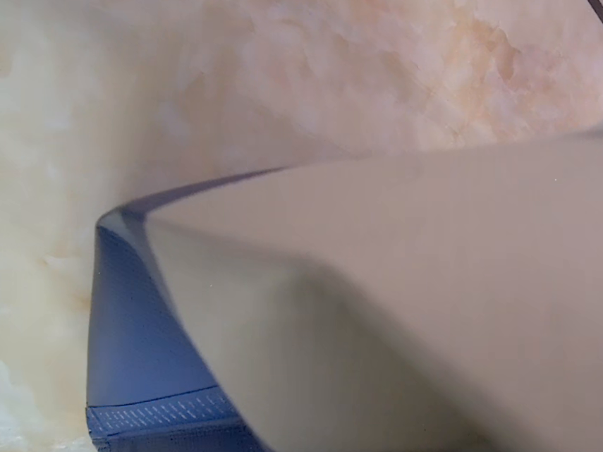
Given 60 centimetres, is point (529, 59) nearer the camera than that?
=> yep
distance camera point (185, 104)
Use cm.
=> Its depth is about 24.4 centimetres.
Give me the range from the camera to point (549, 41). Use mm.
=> 380 millimetres or so.
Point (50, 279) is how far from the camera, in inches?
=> It's 8.8 inches away.
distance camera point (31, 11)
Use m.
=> It's 0.214 metres away.
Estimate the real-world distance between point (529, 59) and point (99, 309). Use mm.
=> Close to 348 millimetres.
